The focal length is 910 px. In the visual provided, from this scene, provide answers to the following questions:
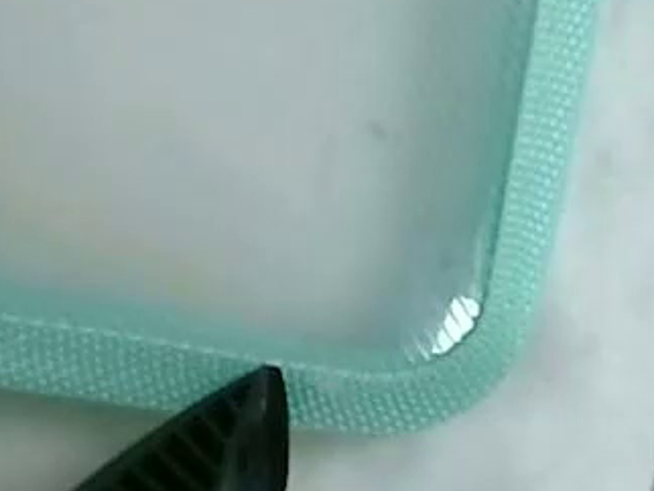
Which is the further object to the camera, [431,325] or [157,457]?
[431,325]

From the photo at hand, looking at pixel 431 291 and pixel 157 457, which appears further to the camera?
pixel 431 291

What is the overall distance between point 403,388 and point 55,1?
89 mm

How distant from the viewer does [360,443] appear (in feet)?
0.514

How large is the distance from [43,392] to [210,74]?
61 millimetres

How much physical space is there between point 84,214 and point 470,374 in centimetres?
7.1

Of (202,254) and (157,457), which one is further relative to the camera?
(202,254)

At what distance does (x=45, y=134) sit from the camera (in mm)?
157

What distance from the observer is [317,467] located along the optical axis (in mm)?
155

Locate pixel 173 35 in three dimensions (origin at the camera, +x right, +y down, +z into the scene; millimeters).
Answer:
(-26, -36, 162)

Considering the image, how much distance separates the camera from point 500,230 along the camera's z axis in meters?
0.158

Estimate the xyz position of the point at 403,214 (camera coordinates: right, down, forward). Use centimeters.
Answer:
(1.3, -0.6, 16.2)

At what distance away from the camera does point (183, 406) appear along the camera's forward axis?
0.489 feet

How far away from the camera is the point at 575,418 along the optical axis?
0.158m

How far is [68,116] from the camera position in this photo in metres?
0.158

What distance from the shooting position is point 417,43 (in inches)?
6.37

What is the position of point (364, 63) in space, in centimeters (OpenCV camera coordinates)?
(0.7, -3.2, 16.2)

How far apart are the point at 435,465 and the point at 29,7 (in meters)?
0.104

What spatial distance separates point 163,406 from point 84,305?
0.022 metres

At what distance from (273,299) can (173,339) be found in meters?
0.018

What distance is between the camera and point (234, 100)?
0.161 m
